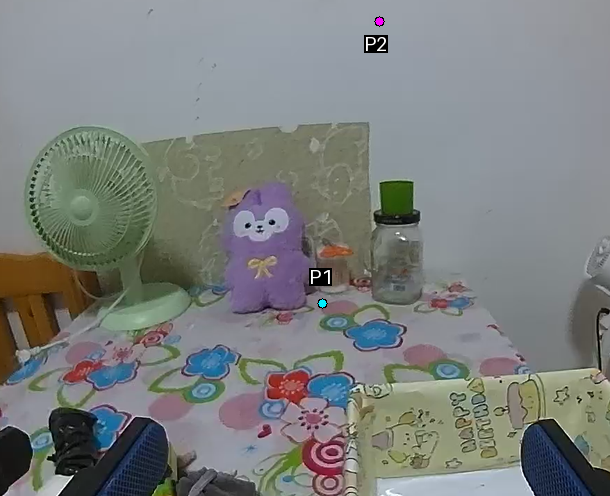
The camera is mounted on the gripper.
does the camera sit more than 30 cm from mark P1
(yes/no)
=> Yes
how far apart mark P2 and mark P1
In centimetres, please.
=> 51.0
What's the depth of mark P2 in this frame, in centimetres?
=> 68.5
